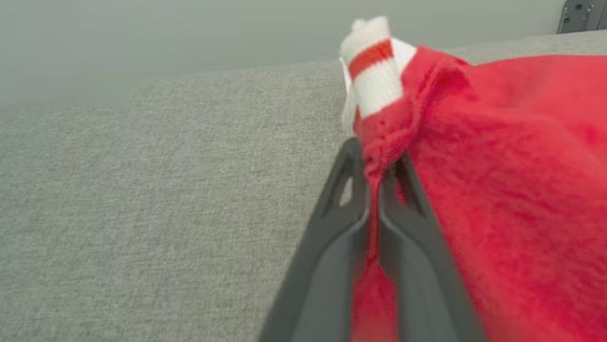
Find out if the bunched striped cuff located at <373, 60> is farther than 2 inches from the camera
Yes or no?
yes

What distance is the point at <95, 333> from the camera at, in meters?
0.163 meters

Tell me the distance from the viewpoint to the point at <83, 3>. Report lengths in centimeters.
53.2 centimeters

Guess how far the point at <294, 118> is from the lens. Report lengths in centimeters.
22.4 centimeters

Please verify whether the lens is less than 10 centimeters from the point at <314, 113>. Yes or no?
no

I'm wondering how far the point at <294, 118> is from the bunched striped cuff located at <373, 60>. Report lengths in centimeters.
11.1 centimeters

